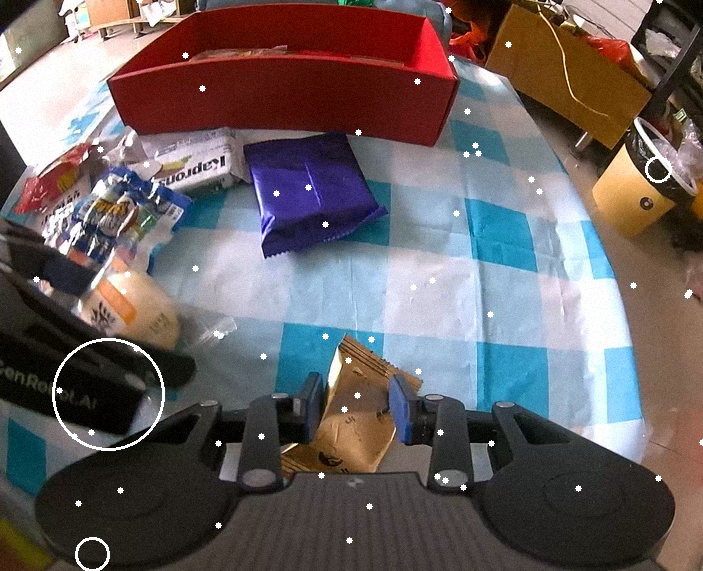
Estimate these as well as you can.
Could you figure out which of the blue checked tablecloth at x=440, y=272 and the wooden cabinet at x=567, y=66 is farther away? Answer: wooden cabinet
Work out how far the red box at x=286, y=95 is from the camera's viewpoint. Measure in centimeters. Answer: 20
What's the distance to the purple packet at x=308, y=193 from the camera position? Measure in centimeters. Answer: 19
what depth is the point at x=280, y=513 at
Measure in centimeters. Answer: 5
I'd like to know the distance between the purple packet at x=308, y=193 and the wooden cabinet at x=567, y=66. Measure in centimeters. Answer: 82
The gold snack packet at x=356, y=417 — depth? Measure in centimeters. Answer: 13
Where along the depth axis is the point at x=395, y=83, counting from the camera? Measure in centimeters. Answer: 19
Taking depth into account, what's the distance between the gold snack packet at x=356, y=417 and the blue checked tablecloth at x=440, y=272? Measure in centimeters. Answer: 11
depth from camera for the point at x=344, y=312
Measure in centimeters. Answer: 18
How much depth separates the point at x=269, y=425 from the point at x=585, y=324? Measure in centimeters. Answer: 12
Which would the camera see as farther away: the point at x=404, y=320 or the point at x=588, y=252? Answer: point at x=588, y=252
